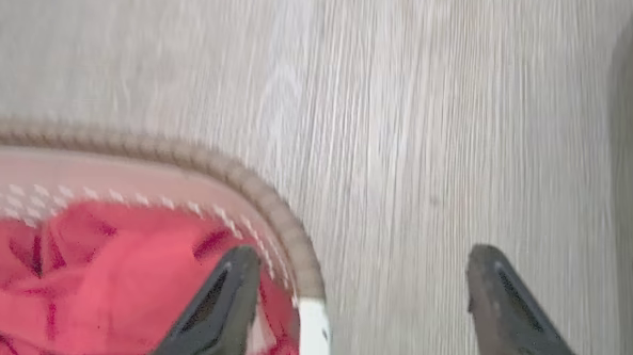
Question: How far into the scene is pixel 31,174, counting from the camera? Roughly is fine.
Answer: about 26 centimetres

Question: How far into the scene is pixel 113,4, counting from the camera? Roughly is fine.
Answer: about 44 centimetres

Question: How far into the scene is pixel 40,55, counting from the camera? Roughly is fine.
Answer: about 43 centimetres

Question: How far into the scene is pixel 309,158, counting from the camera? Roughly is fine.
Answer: about 38 centimetres

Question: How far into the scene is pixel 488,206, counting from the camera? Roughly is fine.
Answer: about 35 centimetres

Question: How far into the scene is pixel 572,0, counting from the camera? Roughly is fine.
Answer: about 39 centimetres

